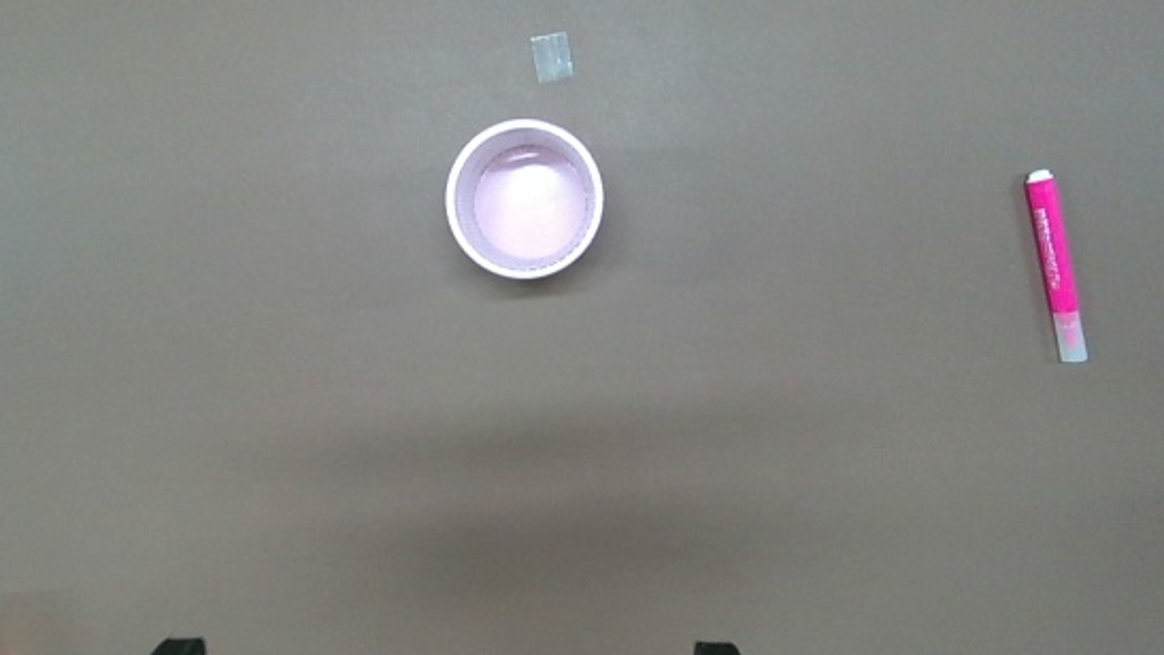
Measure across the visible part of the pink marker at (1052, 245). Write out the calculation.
Actual size: about 13.3 cm
Opposite edges: (1038, 170), (1076, 362)
Apparent size = sqrt((1076 - 1038)^2 + (362 - 170)^2) = 196 px
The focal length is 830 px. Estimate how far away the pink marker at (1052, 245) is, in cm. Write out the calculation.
Distance from the camera = focal length * actual size / apparent size = 830 * 13.3 / 196 = 56.3 cm
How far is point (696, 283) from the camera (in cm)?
56.7
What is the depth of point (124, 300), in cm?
59.0
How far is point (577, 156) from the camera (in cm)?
48.9
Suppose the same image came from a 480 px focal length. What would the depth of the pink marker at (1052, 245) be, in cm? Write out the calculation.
Distance from the camera = focal length * actual size / apparent size = 480 * 13.3 / 196 = 32.6 cm
